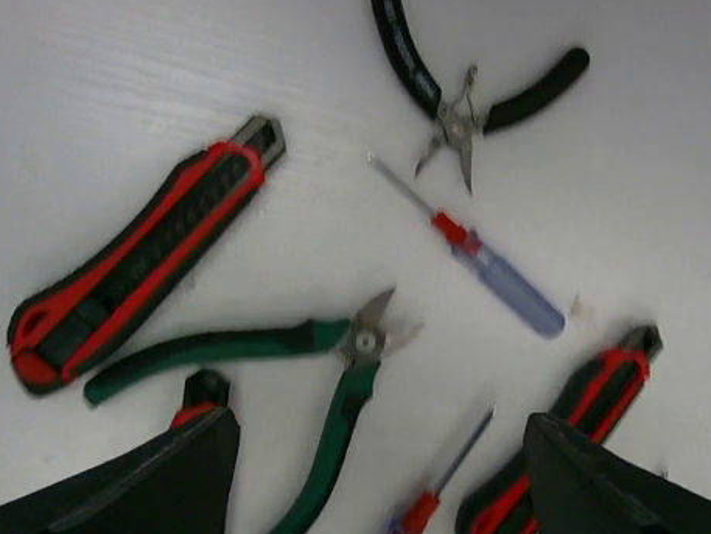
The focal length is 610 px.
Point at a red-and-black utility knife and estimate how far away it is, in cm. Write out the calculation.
Position in the image: (72, 324)
Edges: (16, 373), (282, 136)
Size in pixels = √((282 - 16)² + (373 - 136)²) = 356 px
Actual size ≈ 15.4 cm
Depth = focal length · actual size / size in pixels = 610 · 15.4 / 356 = 26.4 cm
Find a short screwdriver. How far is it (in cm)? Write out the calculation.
Position in the image: (469, 249)
Edges: (371, 153), (559, 333)
Size in pixels = √((559 - 371)² + (333 - 153)²) = 260 px
Actual size ≈ 12.6 cm
Depth = focal length · actual size / size in pixels = 610 · 12.6 / 260 = 29.6 cm
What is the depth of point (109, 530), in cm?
8.6
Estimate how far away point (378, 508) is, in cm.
31.7
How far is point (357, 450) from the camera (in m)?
0.309
